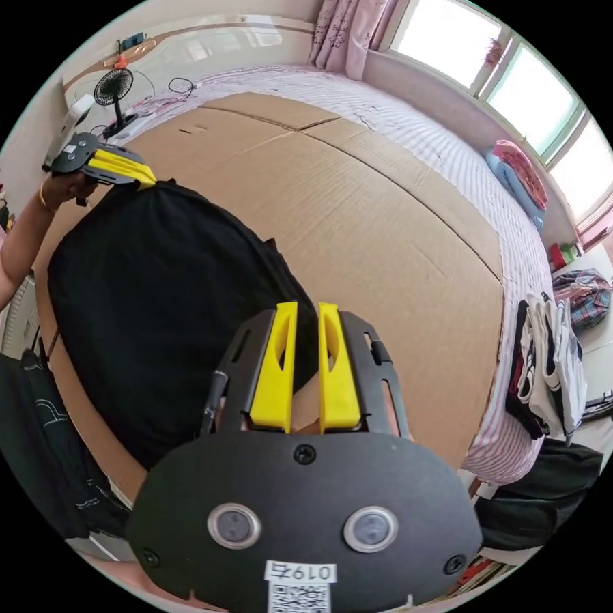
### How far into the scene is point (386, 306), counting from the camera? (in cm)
approximately 35.1 centimeters

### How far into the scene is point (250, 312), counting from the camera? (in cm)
approximately 28.5 centimeters

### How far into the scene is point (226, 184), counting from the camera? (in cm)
approximately 39.0 centimeters

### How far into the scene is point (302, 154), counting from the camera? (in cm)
approximately 47.4 centimeters

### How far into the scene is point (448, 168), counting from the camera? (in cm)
approximately 73.9 centimeters

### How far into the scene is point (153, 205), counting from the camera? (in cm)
approximately 31.7 centimeters

